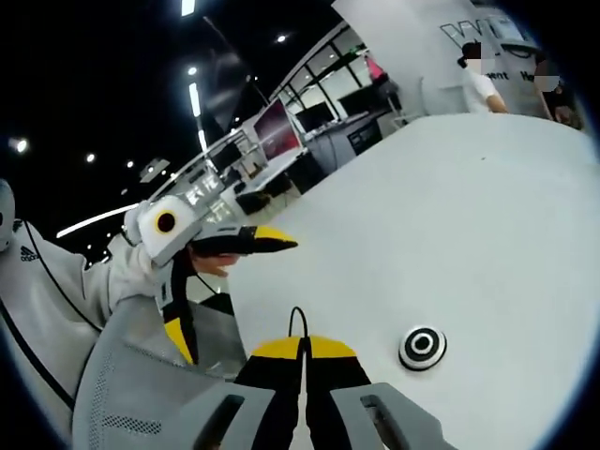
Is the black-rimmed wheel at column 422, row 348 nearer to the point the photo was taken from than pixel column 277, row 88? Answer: yes
